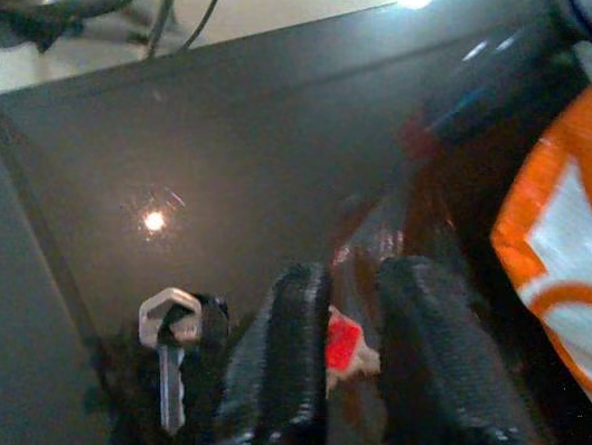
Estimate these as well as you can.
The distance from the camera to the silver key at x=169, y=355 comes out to 15.9 cm.
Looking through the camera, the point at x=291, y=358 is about 6.6 cm away.
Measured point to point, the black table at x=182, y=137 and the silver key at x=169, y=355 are 9.4 cm apart.
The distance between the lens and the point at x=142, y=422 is 16.1 cm.
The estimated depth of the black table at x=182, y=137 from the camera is 20.1 cm.
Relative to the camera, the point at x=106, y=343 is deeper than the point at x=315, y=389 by 10.4 cm.
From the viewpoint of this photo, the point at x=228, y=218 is 19.6 cm away.
